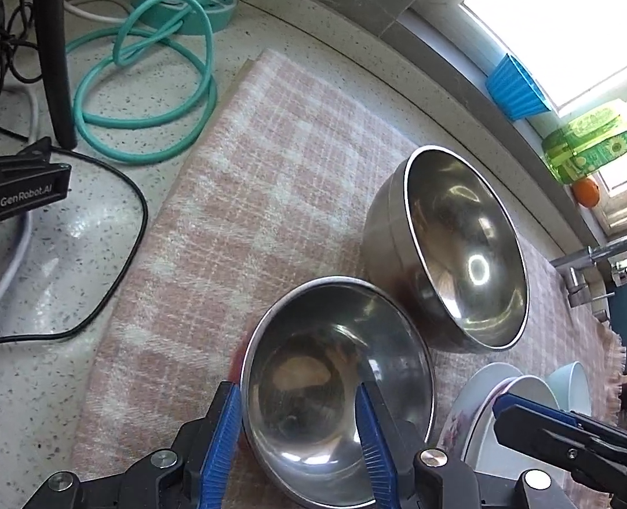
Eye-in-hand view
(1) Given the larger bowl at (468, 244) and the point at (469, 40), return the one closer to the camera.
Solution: the larger bowl at (468, 244)
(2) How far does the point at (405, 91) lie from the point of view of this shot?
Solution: 46.0 centimeters
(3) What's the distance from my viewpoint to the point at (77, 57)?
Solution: 22.6 centimeters
